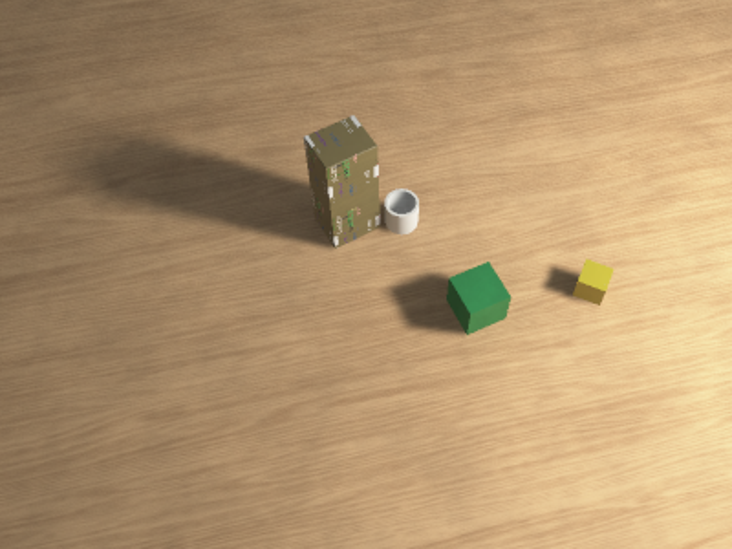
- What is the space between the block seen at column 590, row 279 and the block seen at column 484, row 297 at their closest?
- Approximately 78 millimeters
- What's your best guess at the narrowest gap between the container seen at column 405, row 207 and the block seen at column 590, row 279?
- Approximately 184 millimeters
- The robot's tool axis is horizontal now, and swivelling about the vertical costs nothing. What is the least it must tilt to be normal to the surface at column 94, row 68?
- Approximately 90 degrees
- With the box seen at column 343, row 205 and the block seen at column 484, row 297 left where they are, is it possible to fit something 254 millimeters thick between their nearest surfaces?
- No
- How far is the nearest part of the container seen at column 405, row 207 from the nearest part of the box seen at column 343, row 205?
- Approximately 7 millimeters
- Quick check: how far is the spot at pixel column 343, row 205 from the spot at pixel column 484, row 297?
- Approximately 170 millimeters
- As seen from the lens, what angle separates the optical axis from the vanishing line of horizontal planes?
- Approximately 59 degrees
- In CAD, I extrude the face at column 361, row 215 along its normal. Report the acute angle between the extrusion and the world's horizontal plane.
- Approximately 0 degrees
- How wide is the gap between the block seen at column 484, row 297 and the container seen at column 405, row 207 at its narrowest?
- Approximately 92 millimeters
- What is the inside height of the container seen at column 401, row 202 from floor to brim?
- Approximately 28 millimeters
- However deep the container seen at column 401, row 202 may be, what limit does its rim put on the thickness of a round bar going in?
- Approximately 31 millimeters
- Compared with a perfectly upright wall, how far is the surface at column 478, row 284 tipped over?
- Approximately 90 degrees
